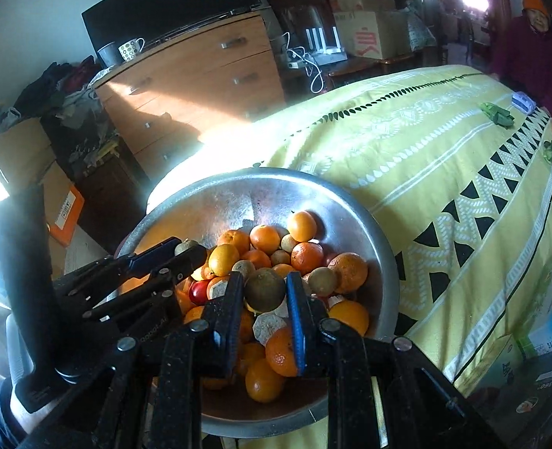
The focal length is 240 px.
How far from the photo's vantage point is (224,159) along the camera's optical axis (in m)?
0.448

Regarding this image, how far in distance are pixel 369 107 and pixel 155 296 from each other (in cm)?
55.2

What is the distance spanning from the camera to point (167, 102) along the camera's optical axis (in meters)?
0.823

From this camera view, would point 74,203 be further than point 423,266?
Yes

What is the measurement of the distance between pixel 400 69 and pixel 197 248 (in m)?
1.688

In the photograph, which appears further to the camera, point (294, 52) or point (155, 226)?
point (294, 52)

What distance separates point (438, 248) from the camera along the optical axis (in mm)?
249

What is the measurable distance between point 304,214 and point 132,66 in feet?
3.028

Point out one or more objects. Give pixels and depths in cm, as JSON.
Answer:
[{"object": "big metal bowl", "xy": [346, 206], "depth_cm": 24.6}]

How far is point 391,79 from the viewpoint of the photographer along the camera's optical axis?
1.815 feet

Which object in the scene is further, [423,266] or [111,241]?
[111,241]

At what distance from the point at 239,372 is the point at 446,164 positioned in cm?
43.4

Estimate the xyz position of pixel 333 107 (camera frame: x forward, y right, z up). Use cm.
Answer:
(48.4, 13.3, 26.3)

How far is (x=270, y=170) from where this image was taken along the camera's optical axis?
287mm

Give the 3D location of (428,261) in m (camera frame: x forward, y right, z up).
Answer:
(0.243, 0.185, -0.045)

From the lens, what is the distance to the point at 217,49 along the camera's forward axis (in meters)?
0.771

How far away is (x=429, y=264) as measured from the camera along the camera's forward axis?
240 millimetres

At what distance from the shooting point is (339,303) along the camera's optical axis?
0.616 feet
